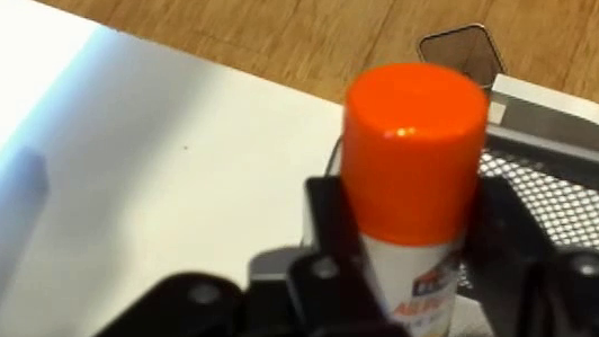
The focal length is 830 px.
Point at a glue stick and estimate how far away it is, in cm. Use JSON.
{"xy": [417, 108], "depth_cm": 15.3}
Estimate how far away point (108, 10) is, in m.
1.343
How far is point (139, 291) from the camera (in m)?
0.325
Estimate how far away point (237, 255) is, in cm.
32.7
